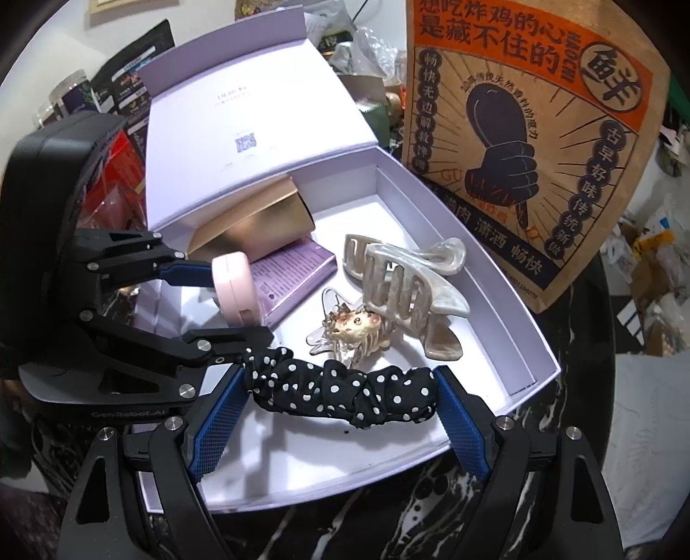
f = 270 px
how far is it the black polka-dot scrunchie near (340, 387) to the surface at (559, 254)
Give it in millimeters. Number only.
149
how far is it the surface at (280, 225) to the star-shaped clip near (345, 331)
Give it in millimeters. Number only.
101
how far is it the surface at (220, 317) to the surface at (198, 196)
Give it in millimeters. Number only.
107
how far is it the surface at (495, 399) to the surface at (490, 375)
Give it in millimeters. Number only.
16
